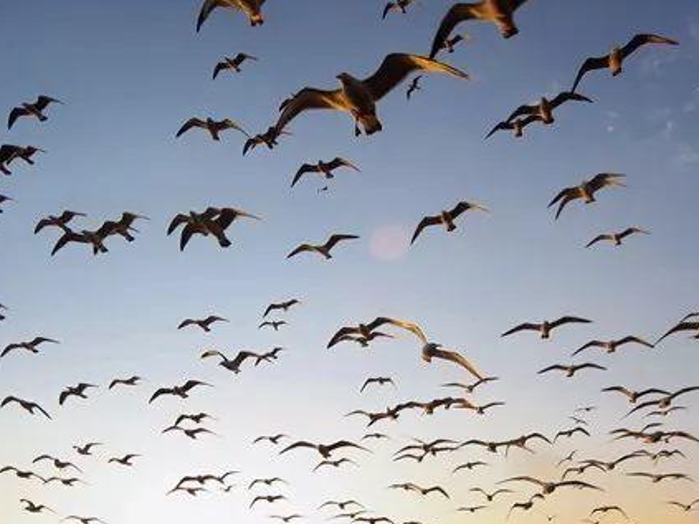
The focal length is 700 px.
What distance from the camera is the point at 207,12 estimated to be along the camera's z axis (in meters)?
8.55

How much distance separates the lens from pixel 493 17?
597 centimetres

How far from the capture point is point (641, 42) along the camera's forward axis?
9.56m

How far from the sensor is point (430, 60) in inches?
204

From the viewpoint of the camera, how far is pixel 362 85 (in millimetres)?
5683

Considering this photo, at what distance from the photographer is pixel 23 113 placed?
48.9ft

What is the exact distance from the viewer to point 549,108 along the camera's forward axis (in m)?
10.8
